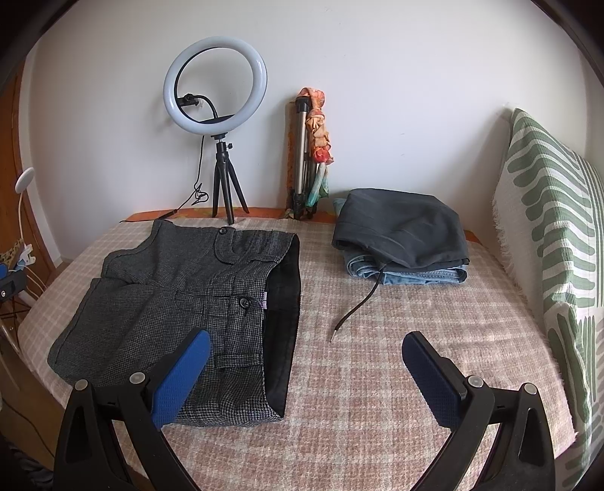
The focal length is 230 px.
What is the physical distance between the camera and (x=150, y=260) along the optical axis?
0.395 metres

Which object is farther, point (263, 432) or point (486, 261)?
point (486, 261)

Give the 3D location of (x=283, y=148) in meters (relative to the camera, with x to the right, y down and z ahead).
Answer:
(-0.056, -0.286, 0.548)

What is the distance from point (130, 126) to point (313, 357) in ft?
2.822

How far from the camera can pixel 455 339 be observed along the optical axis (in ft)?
0.911

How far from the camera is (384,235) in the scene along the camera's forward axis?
1.236 feet

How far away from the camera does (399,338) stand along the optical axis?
0.289 meters

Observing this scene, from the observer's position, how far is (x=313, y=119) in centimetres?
43.7

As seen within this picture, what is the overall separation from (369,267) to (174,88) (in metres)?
0.585

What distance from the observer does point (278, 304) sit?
32.1 centimetres

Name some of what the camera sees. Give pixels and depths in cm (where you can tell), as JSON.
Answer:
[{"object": "folded tripod", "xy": [306, 159], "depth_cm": 49.6}, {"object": "green-patterned cushion", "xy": [551, 246]}, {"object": "loose black cord", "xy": [348, 315]}]

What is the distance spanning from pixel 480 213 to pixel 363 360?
0.609 meters

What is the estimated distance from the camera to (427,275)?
1.207ft

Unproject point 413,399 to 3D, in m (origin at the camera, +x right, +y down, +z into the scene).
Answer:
(0.125, 0.161, 0.213)

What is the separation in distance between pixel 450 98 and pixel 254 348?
684 millimetres

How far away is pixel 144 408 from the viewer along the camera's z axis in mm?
47

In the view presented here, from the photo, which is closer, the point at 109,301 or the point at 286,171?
the point at 109,301

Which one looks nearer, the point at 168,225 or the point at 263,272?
the point at 263,272
